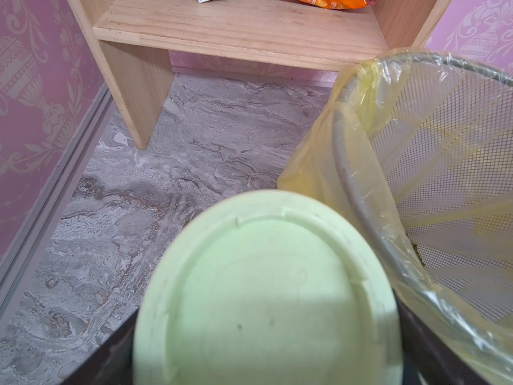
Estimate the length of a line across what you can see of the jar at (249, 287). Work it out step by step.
Real size ≈ 7.3 cm
Edge pixels: (147, 287), (390, 287)
Size in pixels = 390 - 147 = 243 px
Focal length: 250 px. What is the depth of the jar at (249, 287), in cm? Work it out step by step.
Depth = focal length × real size / size in pixels = 250 × 7.3 / 243 = 7.5 cm
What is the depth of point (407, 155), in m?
0.300
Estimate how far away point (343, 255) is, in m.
0.080
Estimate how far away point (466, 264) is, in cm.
28.5
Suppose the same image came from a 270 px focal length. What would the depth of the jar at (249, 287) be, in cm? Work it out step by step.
Depth = focal length × real size / size in pixels = 270 × 7.3 / 243 = 8.1 cm
